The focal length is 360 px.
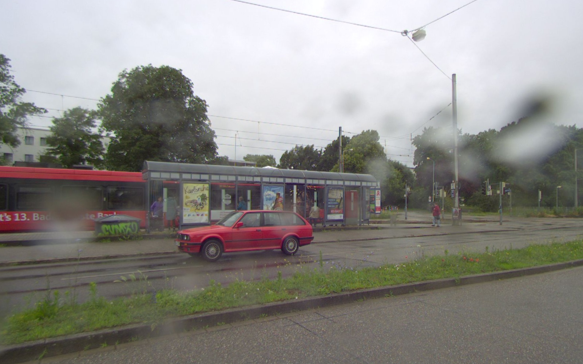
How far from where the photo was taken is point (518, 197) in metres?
63.8

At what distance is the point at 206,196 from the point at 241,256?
665 centimetres

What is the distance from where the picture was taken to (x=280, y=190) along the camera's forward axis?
1842cm

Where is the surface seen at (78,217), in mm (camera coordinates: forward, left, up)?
(18667, 10983, -1762)

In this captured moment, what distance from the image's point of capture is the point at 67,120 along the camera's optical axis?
5028 cm

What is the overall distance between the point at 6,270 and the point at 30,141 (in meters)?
53.0

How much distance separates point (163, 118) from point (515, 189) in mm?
60823

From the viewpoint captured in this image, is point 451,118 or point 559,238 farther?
point 451,118

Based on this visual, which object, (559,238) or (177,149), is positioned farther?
(177,149)

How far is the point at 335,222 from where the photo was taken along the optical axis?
20187 mm

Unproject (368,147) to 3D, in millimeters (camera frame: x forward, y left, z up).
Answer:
(72561, -15578, 6674)

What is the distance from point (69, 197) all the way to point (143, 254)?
9978 millimetres

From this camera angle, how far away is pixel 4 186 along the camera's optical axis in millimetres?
17210

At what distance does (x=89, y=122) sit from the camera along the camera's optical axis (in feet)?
176

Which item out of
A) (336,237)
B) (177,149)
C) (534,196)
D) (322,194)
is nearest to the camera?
(336,237)

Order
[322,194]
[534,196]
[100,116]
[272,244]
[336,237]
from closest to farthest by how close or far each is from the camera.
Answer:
1. [272,244]
2. [336,237]
3. [322,194]
4. [100,116]
5. [534,196]

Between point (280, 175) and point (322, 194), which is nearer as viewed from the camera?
point (280, 175)

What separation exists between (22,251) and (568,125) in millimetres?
87762

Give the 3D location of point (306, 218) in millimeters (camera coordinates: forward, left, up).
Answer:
(11652, -492, -1151)

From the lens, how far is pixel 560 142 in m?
64.8

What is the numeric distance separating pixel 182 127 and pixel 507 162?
192ft

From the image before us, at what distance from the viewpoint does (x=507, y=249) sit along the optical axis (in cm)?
921

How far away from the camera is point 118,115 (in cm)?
4813
